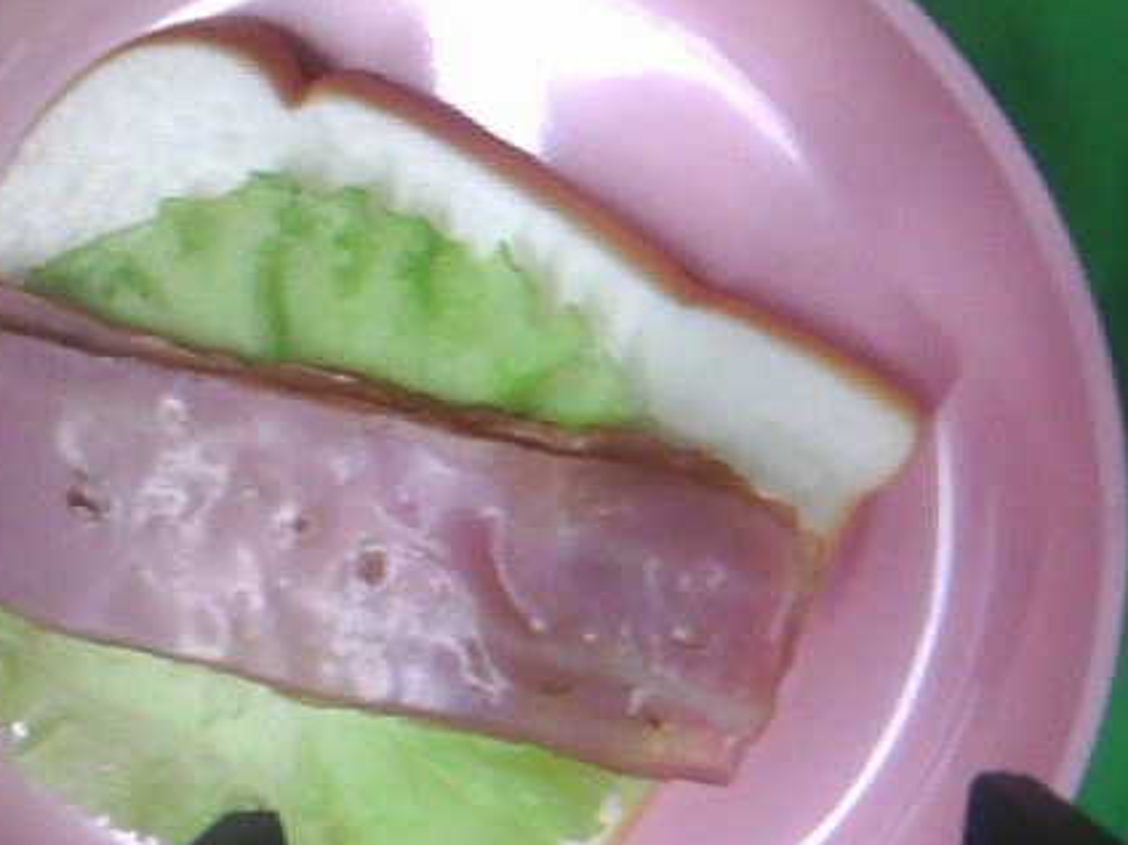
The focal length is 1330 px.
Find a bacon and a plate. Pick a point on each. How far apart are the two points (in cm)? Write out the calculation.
Bacon: at (329, 537), depth ≈ 19.0 cm
Plate: at (769, 110), depth ≈ 18.9 cm
Offset in the image plane ≈ 8.7 cm
Depth offset = 19.0 - 18.9 = 0.1 cm
Distance = √(offset in the image plane² + depth offset²) = √(8.7² + 0.1²) = 8.7 cm
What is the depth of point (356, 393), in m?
0.184
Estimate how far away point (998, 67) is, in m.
0.193
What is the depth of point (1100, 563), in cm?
17.5
